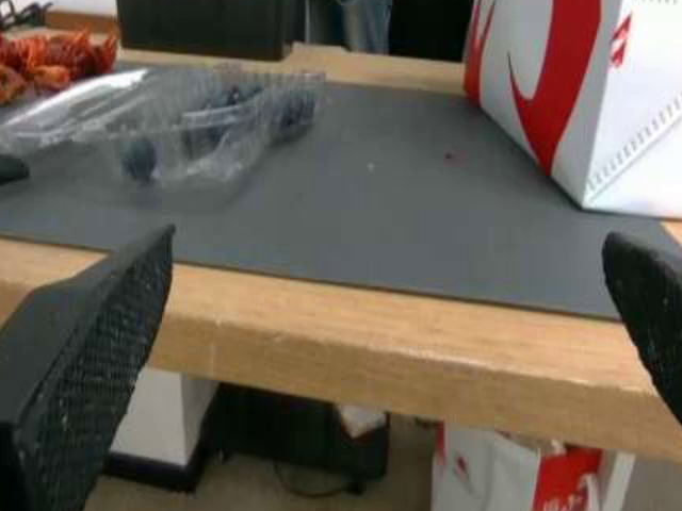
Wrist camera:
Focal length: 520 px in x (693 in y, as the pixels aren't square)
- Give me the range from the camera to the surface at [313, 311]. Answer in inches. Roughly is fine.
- 8 inches
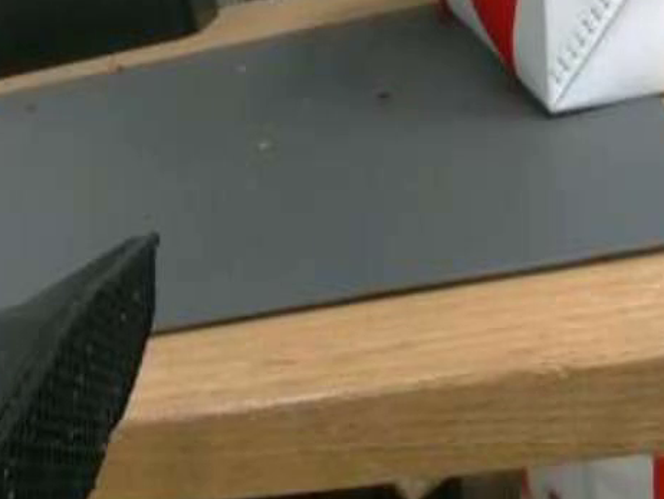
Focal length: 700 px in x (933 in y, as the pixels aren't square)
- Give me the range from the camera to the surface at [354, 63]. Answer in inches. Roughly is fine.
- 18 inches
